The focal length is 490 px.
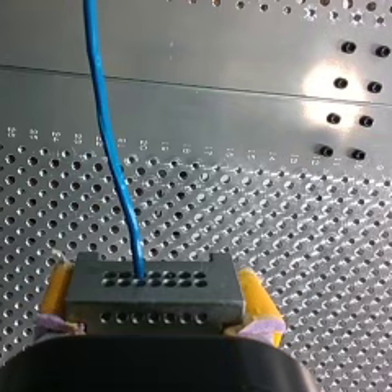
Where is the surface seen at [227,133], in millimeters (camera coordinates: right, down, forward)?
(29, -57, 452)

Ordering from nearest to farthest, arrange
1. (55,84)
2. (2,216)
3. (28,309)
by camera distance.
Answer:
1. (55,84)
2. (2,216)
3. (28,309)

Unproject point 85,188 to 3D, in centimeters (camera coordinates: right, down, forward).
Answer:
(-10.3, -0.7, 45.3)

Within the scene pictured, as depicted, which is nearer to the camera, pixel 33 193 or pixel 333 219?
pixel 33 193

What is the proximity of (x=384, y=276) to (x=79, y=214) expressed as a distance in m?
0.308

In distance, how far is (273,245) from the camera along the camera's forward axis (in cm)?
48.8

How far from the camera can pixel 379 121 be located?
463mm

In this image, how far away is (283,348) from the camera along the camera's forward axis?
1.717 ft

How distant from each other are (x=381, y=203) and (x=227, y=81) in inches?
7.45

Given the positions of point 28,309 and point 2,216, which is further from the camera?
point 28,309

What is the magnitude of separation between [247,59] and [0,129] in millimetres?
227

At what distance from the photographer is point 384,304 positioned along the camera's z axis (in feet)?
1.700

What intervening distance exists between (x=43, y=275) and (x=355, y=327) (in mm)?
323

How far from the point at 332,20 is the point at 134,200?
0.757 feet

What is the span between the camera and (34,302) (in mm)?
482

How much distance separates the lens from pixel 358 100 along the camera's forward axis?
1.496 feet

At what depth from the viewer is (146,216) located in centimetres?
46.7

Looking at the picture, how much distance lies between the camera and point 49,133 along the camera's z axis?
0.436 metres

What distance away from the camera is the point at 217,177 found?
46.3cm

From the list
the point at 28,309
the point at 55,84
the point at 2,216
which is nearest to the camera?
the point at 55,84

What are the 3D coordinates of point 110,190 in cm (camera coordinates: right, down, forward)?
(-8.0, -0.5, 45.6)

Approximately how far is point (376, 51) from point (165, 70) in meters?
0.182

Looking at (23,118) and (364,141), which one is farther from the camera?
(364,141)
